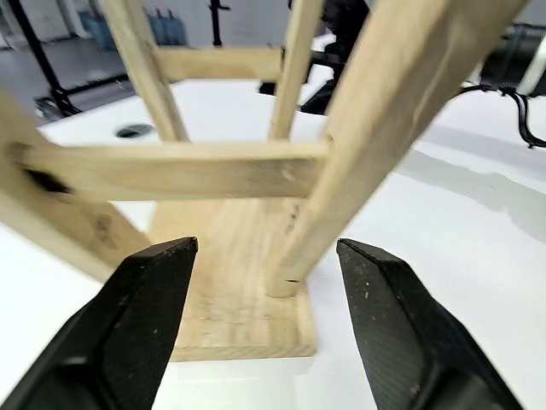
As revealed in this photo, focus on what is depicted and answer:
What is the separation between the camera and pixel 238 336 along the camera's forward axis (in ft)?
0.553

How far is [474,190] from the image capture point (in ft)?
1.035

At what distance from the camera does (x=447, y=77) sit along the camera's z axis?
0.195 ft

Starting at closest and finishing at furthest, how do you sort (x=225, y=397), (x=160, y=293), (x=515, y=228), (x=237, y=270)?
(x=160, y=293), (x=225, y=397), (x=237, y=270), (x=515, y=228)

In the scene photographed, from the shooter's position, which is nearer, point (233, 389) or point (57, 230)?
point (57, 230)

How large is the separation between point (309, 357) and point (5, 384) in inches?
7.94

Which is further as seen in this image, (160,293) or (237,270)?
(237,270)

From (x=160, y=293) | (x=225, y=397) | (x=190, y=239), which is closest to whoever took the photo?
(x=160, y=293)

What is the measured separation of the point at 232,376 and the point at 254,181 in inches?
5.60

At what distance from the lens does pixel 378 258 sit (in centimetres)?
7.4

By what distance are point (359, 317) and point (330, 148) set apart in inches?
2.15

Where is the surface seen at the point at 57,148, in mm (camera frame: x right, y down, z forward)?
(-70, -25, 84)

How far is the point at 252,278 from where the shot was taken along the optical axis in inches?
7.87

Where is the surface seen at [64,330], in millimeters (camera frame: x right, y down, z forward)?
(-44, 23, 55)

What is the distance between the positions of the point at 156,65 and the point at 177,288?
16.9 centimetres

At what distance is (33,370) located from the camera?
4.9 centimetres

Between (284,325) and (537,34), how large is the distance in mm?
340

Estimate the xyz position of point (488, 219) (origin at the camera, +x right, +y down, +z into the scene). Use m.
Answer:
(0.233, -0.004, 0.281)

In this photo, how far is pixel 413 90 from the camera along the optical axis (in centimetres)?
6.1

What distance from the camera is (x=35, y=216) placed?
0.089 metres

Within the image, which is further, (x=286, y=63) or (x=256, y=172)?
(x=286, y=63)

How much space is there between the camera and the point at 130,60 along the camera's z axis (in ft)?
0.542

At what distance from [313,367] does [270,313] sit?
0.152 ft
